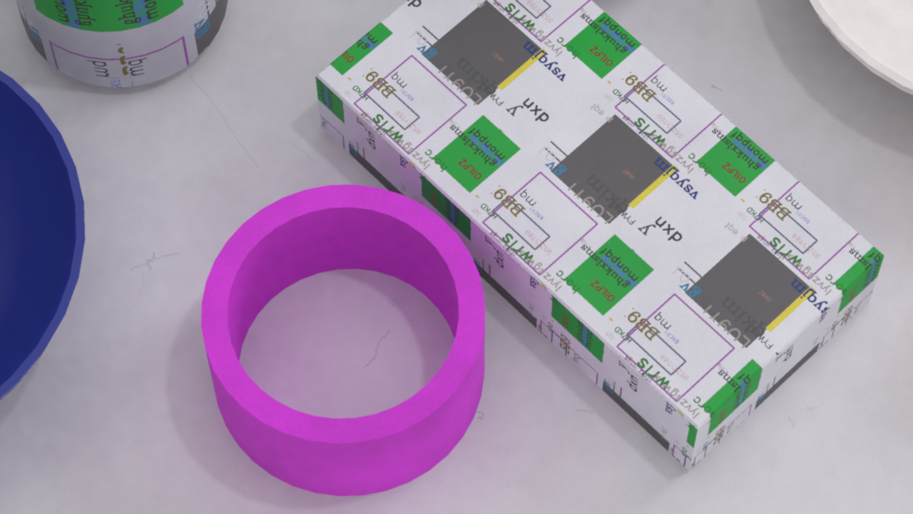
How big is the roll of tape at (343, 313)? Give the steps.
Actual size ≈ 10.4 cm
Edges: (343, 185), (343, 495)
Size in pixels = 495 - 185 = 310 px
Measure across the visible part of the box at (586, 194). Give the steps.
Actual size ≈ 9.7 cm
Edges: (497, 291), (688, 85)
Size in pixels = √((688 - 497)² + (291 - 85)²) = 281 px
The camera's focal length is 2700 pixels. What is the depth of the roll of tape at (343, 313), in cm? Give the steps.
Depth = focal length × actual size / size in pixels = 2700 × 10.4 / 310 = 90.6 cm
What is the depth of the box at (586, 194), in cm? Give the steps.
Depth = focal length × actual size / size in pixels = 2700 × 9.7 / 281 = 93.2 cm
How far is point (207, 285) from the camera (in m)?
0.888
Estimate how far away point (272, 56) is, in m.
0.981
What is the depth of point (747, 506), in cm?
90.5
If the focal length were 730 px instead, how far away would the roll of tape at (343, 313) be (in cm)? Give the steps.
Depth = focal length × actual size / size in pixels = 730 × 10.4 / 310 = 24.5 cm
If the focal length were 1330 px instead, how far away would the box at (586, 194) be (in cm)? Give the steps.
Depth = focal length × actual size / size in pixels = 1330 × 9.7 / 281 = 45.9 cm
